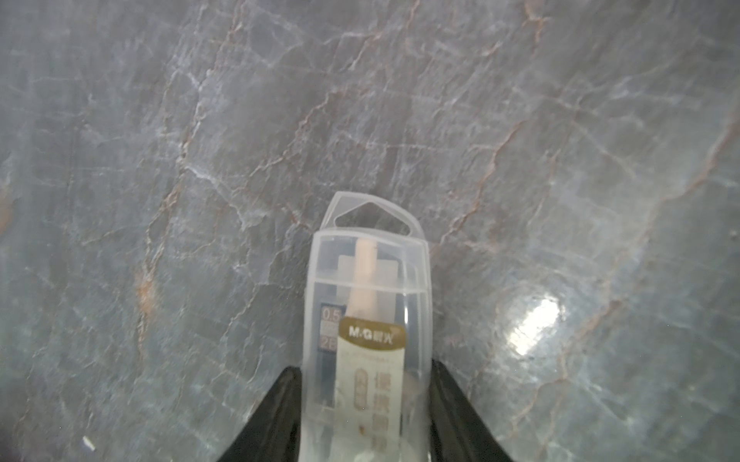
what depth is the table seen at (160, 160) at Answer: 0.12m.
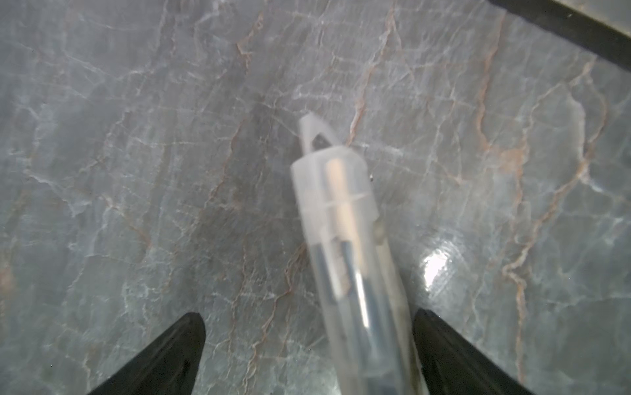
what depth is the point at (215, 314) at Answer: 0.12m.
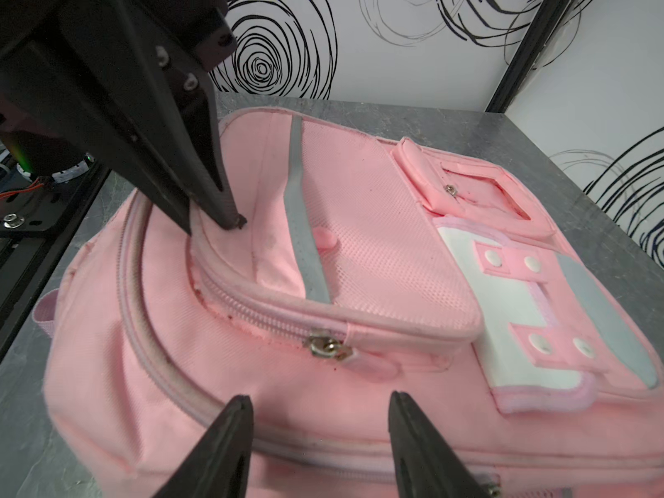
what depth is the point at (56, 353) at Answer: 0.11m.
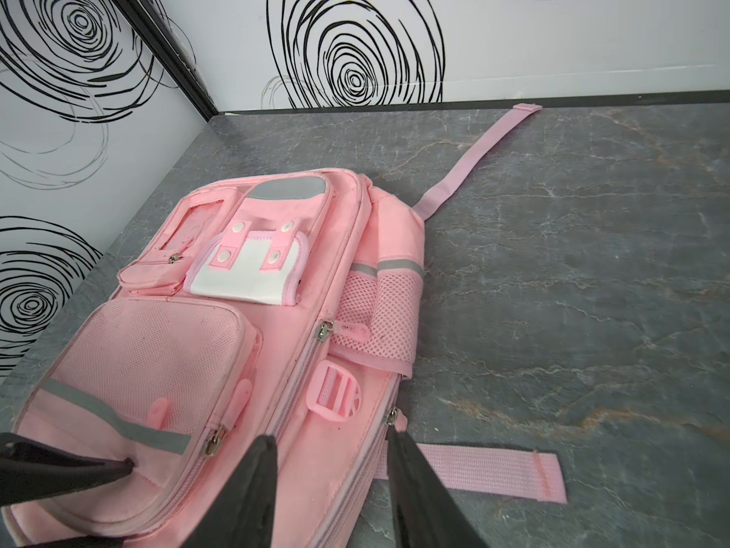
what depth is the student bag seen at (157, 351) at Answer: 0.22m.
